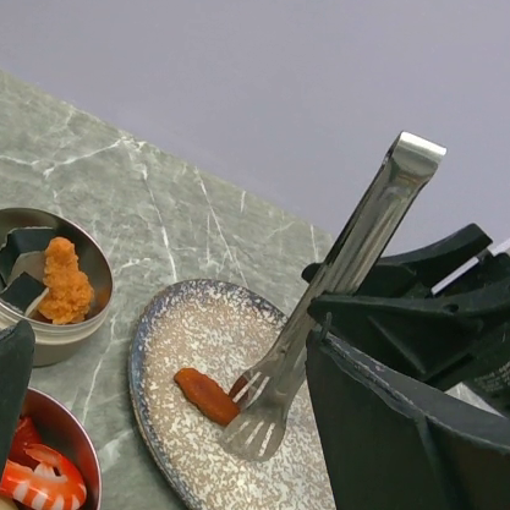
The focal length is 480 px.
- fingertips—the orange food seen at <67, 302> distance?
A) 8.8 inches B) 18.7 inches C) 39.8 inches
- A)
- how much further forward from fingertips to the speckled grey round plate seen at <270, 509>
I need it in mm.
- 21 millimeters
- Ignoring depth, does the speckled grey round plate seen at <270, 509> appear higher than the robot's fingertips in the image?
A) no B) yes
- A)
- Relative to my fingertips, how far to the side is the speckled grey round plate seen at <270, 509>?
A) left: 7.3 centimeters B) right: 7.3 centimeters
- B)
